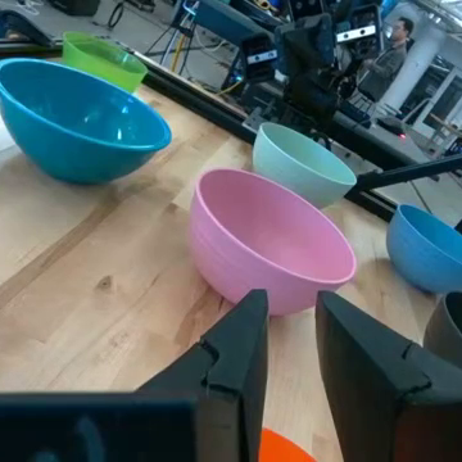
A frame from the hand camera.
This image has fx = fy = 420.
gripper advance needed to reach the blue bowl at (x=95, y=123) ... 32.3 cm.
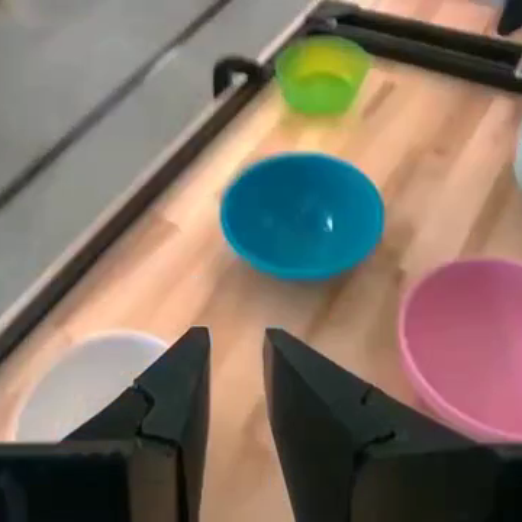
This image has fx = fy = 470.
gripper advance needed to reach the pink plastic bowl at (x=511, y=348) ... 25.1 cm.
